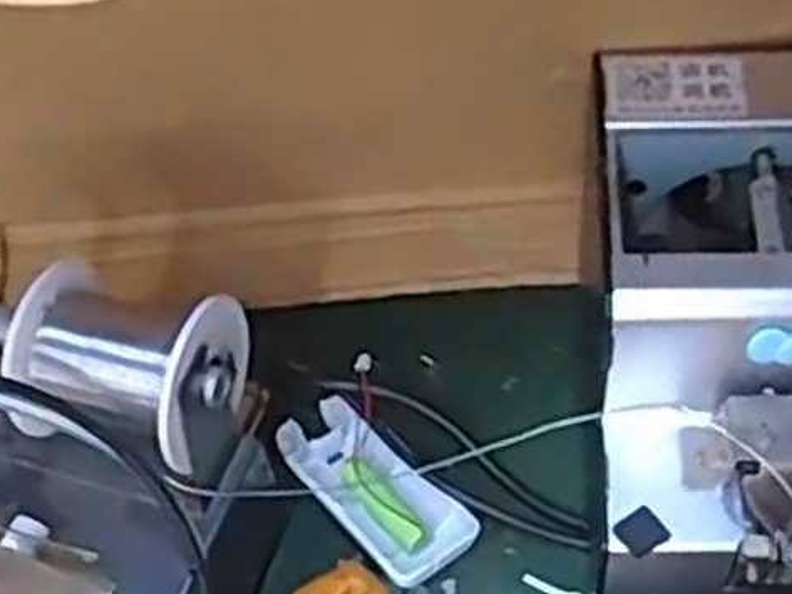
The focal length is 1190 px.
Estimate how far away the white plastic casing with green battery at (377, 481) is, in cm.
51.8
